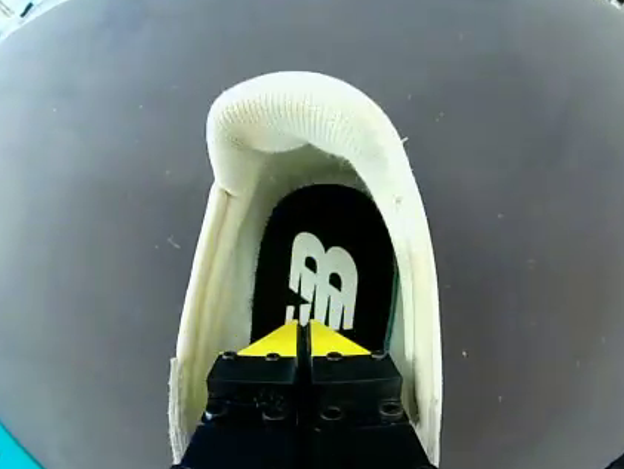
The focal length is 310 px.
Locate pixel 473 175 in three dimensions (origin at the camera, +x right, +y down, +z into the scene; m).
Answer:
(0.097, -0.033, 0.168)

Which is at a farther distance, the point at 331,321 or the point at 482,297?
the point at 482,297

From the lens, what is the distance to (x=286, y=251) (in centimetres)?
12.2

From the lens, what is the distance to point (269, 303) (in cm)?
12.5

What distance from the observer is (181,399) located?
80mm

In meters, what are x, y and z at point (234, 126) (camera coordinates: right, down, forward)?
(-0.017, -0.024, 0.066)

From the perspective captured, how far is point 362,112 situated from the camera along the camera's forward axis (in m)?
0.063

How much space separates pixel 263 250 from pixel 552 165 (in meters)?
0.191

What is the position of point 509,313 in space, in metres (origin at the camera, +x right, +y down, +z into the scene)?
(0.114, 0.049, 0.153)

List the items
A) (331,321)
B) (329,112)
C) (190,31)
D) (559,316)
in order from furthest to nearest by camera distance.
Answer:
(190,31), (559,316), (331,321), (329,112)

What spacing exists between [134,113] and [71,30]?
0.256m

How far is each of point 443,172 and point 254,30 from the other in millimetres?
181

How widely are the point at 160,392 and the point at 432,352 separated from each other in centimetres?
17.8

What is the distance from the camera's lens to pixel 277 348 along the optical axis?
9.2 cm

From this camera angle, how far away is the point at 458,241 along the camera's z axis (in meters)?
0.164

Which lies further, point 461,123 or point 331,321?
point 461,123

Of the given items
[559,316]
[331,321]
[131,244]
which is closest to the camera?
[331,321]

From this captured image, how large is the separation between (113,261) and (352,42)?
0.234 m

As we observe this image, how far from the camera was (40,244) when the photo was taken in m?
0.207

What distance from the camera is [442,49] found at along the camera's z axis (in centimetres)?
18.5

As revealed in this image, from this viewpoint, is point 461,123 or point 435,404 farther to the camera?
point 461,123

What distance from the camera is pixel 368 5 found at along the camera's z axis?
19.9cm

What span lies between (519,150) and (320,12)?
181mm
